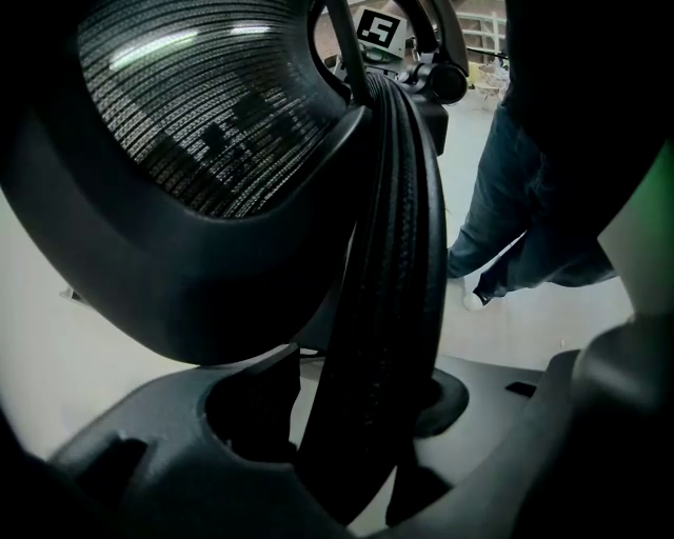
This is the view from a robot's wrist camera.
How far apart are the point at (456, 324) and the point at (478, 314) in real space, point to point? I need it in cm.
About 15.7 cm.
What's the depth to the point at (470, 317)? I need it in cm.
About 75.4 cm.
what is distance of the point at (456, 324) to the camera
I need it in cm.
About 77.2 cm.
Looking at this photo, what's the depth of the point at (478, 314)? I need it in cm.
About 74.0 cm.
